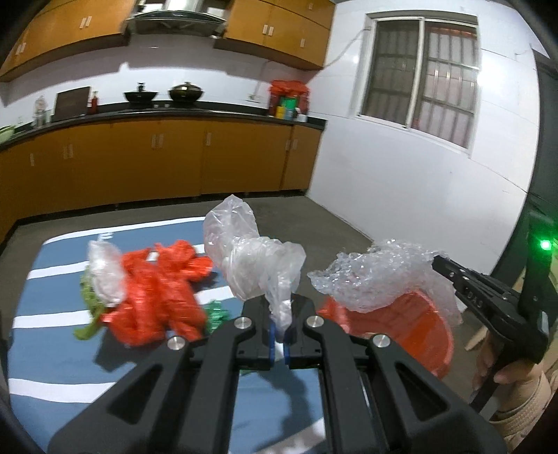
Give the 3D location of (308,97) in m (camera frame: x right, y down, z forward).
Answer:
(0.348, -1.489, 2.108)

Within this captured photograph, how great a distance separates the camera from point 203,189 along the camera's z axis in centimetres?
172.0

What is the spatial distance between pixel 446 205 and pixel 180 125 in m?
1.98

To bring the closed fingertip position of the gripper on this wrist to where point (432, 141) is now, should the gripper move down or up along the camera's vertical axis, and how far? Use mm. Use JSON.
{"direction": "up", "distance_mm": 650}

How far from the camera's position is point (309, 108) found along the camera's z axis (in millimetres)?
2122

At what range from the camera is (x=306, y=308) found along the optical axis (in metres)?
0.09

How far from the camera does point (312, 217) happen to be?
190.5 cm

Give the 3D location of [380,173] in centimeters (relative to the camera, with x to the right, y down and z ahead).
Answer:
(82.8, -44.5, 155.9)

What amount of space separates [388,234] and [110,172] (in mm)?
2234

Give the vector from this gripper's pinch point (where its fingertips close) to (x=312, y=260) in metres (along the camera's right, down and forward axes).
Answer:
(0.218, 0.171, 1.222)

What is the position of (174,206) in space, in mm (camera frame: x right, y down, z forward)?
(-860, -176, 1620)

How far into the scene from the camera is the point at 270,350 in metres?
0.07

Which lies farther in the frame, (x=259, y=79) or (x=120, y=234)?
(x=259, y=79)

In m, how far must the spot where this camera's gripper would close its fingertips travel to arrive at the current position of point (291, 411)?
0.19

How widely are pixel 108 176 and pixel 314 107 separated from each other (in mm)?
2114

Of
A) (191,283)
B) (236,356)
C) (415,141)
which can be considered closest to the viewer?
(236,356)

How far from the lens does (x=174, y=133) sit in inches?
53.32

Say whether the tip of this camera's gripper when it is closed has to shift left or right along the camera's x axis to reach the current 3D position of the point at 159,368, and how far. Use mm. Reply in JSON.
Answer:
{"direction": "left", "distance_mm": 40}

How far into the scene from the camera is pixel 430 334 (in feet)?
1.16

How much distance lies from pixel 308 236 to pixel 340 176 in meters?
0.73

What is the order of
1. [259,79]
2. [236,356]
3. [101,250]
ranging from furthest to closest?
[259,79] → [101,250] → [236,356]

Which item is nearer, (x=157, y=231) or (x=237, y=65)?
(x=157, y=231)

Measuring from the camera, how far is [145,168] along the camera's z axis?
1362 mm

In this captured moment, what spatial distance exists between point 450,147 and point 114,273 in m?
1.74

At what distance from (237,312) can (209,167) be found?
1558 mm

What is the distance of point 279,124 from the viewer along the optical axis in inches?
69.15
